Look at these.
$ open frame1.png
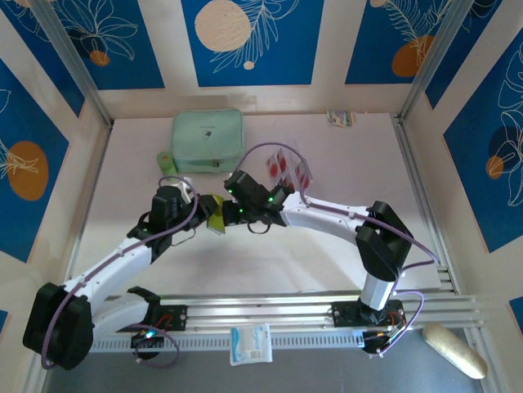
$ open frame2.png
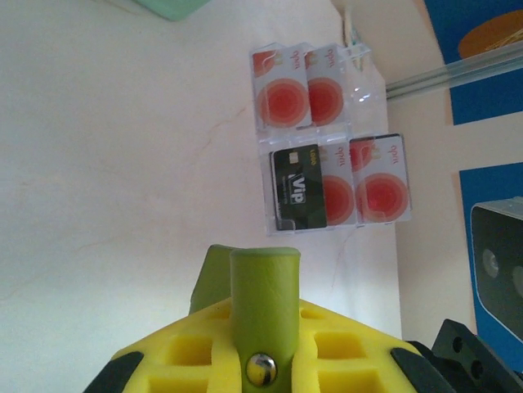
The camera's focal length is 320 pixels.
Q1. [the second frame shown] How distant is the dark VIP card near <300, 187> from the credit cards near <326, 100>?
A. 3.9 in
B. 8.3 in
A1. A

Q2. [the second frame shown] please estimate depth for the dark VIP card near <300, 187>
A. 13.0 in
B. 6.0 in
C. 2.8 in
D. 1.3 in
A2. A

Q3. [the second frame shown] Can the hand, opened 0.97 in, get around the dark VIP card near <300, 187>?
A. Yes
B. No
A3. B

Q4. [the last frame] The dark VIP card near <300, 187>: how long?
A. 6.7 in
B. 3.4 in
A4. B

